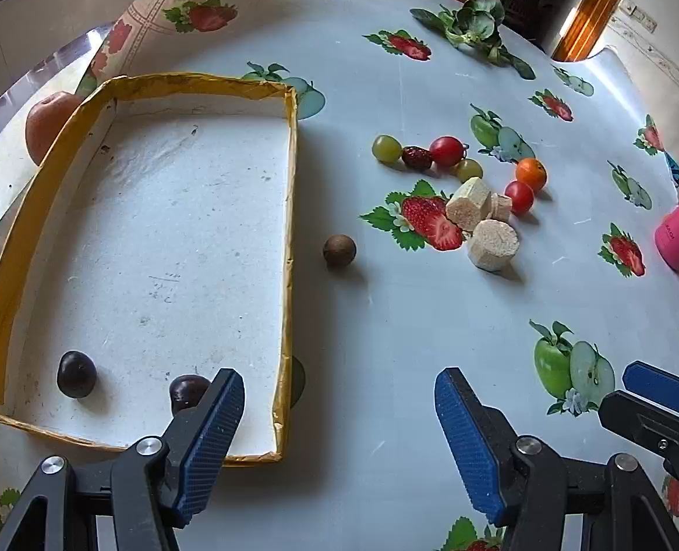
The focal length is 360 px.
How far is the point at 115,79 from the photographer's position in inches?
9.50

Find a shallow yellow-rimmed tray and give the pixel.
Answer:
(283, 226)

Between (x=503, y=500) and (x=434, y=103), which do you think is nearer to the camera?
(x=503, y=500)

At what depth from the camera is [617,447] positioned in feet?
0.635

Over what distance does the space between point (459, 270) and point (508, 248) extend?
41mm

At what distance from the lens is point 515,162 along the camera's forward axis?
349 millimetres

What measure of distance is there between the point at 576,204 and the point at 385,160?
0.761 feet

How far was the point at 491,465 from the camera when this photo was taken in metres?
0.067

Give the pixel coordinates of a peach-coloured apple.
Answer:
(46, 124)

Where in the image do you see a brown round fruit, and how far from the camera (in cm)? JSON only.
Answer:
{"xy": [339, 250], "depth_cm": 22.9}

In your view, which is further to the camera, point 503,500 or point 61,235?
point 61,235

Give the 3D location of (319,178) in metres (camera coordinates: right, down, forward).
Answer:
(-0.016, -0.079, 0.284)

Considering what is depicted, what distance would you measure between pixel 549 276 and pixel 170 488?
0.309 metres

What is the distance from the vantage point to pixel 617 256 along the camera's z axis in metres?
0.307

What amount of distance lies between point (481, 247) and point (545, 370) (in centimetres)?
10.4

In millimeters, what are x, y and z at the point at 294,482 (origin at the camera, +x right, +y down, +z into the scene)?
(-24, 111, 170)

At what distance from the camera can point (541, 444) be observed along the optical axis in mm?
70

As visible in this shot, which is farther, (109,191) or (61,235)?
(109,191)

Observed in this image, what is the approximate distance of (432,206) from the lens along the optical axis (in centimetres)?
29.3

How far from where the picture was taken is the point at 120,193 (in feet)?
0.787
